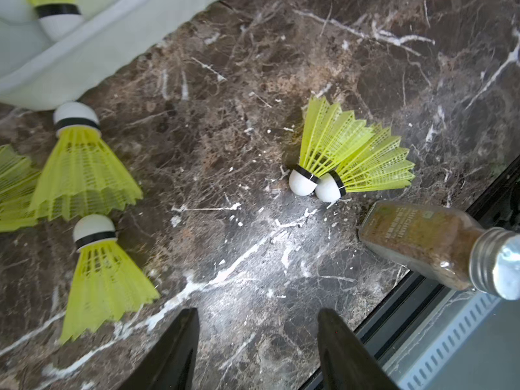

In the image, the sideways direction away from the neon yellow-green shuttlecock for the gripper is right.
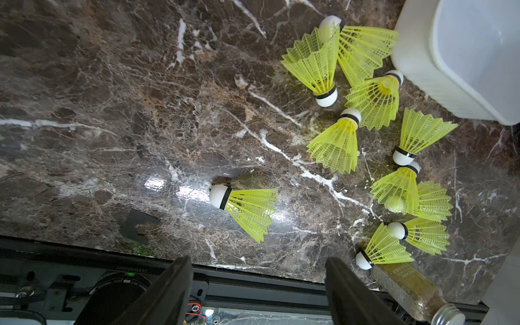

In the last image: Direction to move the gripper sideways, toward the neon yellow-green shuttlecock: right.
